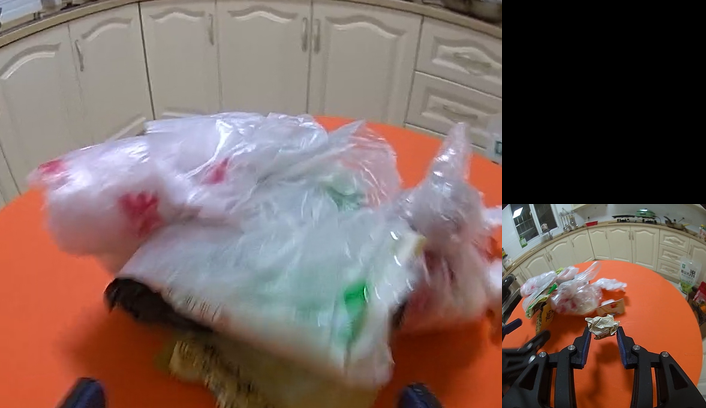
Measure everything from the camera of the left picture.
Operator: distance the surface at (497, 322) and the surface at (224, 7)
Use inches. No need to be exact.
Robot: Estimated: 67 inches.
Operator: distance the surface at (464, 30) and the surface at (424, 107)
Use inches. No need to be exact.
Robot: Estimated: 16 inches.
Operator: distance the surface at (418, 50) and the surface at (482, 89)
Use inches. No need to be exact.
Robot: Estimated: 12 inches.
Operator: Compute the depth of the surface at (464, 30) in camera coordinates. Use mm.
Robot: Close to 1200 millimetres.
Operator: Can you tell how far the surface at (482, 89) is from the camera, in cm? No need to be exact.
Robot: Somewhere near 129 centimetres.
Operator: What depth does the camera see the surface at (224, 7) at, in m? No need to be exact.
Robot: Around 1.57 metres.
